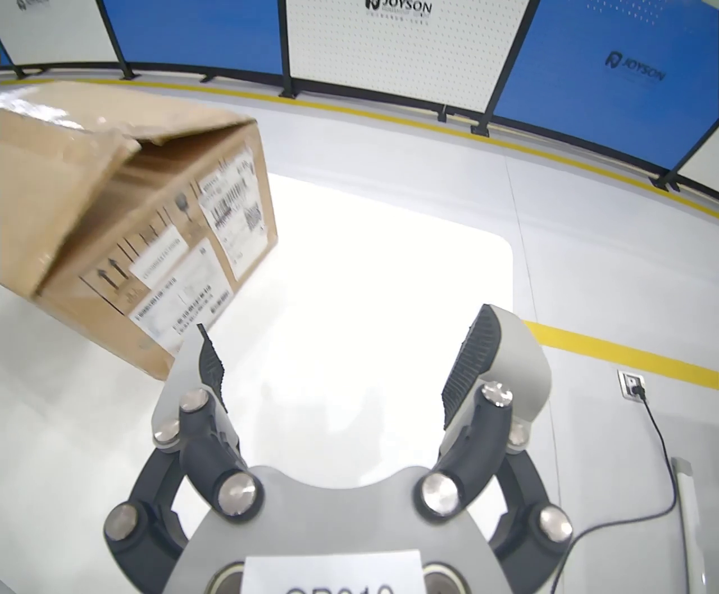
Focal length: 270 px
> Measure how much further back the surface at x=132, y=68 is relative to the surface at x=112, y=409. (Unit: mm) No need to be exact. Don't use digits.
one thousand eight hundred sixty-one millimetres
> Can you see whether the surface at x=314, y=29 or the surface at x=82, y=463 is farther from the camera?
the surface at x=314, y=29
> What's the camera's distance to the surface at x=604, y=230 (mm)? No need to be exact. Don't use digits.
one thousand four hundred thirteen millimetres
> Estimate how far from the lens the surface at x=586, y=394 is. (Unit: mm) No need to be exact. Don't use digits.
eight hundred ninety-four millimetres
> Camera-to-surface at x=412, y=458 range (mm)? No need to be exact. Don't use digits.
two hundred sixty millimetres
